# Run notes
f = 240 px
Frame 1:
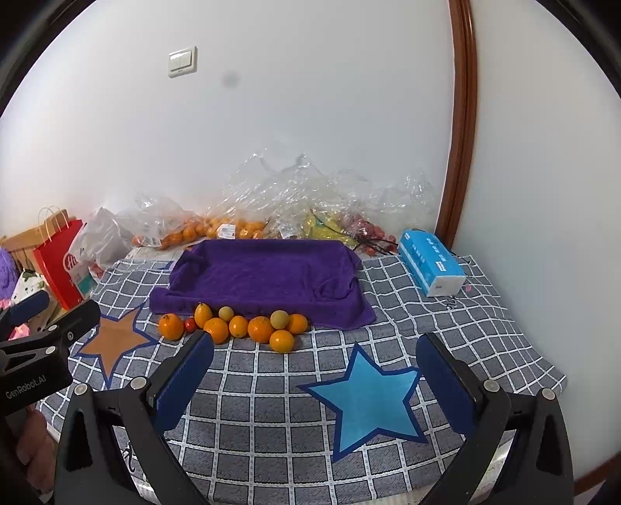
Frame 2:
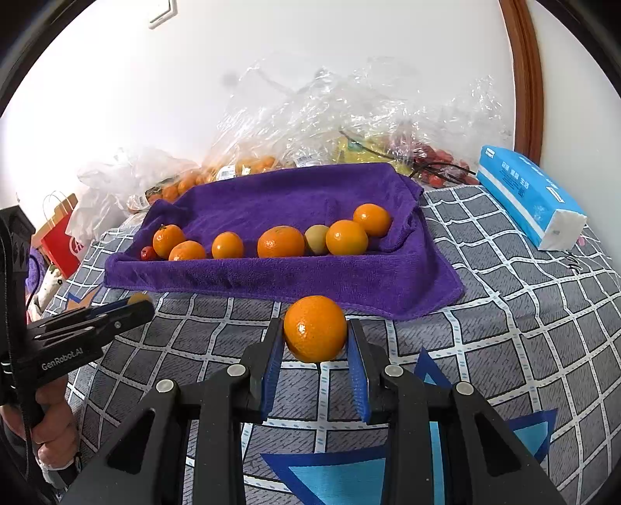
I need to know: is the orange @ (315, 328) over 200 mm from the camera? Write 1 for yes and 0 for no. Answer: 0
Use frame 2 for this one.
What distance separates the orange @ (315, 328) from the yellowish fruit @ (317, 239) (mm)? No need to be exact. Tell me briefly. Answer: Around 116 mm.
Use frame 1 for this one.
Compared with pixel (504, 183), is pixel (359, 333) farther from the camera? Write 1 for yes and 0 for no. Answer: 0
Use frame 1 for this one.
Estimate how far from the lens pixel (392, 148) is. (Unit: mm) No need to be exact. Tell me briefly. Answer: Around 587 mm.
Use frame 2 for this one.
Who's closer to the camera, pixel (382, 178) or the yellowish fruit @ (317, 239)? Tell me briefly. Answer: The yellowish fruit @ (317, 239), by the look of it.
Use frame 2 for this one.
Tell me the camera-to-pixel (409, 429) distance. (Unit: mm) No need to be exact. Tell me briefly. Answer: Depth: 49 mm.
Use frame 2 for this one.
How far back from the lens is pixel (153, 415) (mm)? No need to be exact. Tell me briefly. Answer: The depth is 49 mm.
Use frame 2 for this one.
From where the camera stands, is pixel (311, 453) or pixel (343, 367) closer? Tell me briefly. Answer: Pixel (311, 453), by the look of it.
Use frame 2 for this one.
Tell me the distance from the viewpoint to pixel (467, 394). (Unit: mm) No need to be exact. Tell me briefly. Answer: The camera is 58 mm from pixel (467, 394).
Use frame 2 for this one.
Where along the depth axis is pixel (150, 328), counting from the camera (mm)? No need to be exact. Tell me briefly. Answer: I'd estimate 180 mm.
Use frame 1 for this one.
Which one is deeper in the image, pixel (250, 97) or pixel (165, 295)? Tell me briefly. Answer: My answer is pixel (250, 97).
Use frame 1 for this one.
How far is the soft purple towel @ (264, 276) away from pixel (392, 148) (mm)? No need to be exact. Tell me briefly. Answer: Looks like 481 mm.
